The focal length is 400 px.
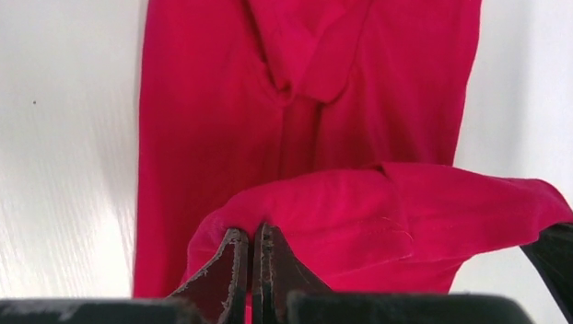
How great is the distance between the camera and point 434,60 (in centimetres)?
27.8

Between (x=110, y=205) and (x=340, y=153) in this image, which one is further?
(x=340, y=153)

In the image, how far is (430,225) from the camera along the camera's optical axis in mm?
194

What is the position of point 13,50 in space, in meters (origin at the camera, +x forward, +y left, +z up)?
(0.183, 0.130, 0.053)

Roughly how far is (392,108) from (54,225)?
0.710 ft

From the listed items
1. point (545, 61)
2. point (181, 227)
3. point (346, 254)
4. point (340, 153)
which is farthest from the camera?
point (545, 61)

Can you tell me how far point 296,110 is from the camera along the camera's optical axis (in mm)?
246

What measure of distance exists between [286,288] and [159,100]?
0.520 feet

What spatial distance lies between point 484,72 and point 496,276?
18.4 centimetres

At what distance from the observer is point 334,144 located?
10.14 inches

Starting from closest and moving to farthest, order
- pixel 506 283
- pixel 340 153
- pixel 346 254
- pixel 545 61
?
1. pixel 346 254
2. pixel 340 153
3. pixel 545 61
4. pixel 506 283

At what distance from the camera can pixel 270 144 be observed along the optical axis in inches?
9.50

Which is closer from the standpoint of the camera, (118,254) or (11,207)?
(11,207)

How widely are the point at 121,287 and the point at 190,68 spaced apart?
0.132m

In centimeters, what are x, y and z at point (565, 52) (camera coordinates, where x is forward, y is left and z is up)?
(34.0, -22.8, 9.0)

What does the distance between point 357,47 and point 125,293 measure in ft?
0.672

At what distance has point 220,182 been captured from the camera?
0.234 m

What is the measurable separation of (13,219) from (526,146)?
375mm

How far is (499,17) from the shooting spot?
0.996 feet

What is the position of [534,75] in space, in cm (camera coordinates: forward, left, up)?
(33.1, -19.8, 6.9)

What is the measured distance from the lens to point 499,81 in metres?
0.316

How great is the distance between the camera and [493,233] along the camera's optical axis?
0.201 meters

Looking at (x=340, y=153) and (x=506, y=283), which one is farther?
(x=506, y=283)
